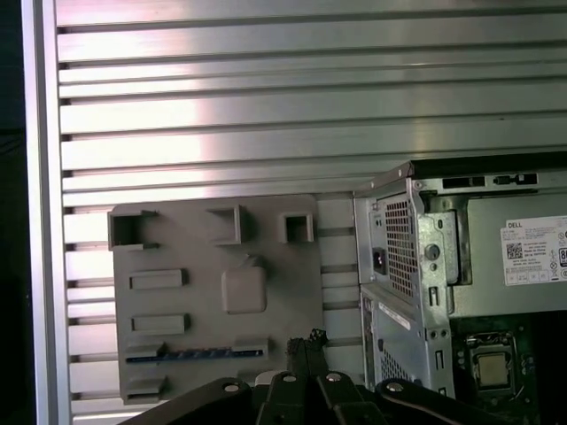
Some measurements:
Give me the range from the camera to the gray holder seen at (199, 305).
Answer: ~14.5 inches
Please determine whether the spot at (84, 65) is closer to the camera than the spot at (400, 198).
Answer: no
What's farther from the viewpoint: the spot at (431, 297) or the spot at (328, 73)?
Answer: the spot at (328, 73)
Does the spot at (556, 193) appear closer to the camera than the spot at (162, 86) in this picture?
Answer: yes
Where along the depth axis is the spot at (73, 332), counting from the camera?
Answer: ~14.7 inches
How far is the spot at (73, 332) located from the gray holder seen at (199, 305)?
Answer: ~5.6 inches
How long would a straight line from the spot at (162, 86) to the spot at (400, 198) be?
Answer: ~11.0 inches
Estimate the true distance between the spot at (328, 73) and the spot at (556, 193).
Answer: ~9.9 inches
